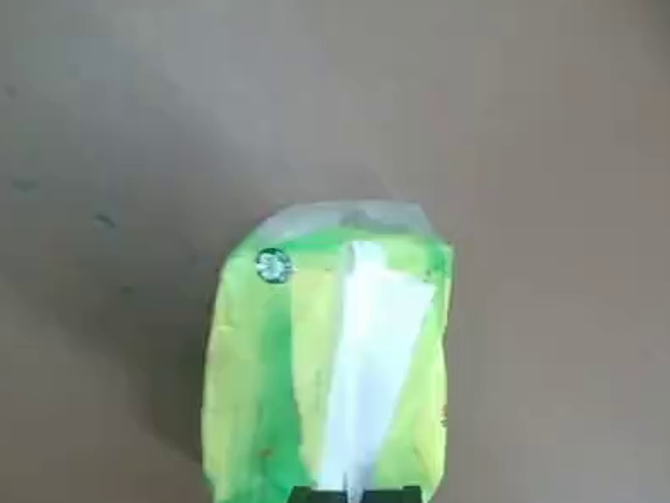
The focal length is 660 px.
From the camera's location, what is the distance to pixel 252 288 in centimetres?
27.7

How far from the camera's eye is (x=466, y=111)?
320mm

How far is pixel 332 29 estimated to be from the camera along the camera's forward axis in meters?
0.31

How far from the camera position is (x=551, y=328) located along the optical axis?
0.34 meters

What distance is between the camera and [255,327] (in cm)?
27.8

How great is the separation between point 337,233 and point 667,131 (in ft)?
0.65

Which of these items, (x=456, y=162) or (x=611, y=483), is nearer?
(x=456, y=162)

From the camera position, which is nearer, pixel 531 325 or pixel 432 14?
pixel 432 14

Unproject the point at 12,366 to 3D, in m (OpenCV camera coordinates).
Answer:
(-0.142, 0.051, 0.300)

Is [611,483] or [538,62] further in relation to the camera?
[611,483]

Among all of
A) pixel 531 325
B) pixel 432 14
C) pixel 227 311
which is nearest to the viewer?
pixel 227 311

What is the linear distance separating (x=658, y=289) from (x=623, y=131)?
0.293 ft

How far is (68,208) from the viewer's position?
0.975 feet

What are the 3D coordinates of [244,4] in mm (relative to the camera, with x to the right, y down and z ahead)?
(-38, -106, 299)

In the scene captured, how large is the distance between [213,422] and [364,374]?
0.15 m

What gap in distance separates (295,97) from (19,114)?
11.4 centimetres

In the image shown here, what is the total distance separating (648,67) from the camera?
333 millimetres

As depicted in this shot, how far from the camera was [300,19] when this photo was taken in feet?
1.00

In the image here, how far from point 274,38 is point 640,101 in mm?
187

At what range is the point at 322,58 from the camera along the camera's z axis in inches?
12.09

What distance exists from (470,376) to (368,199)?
107 millimetres

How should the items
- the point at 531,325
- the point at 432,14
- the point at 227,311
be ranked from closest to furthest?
the point at 227,311 < the point at 432,14 < the point at 531,325

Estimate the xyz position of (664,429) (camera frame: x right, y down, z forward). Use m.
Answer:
(0.192, 0.103, 0.360)
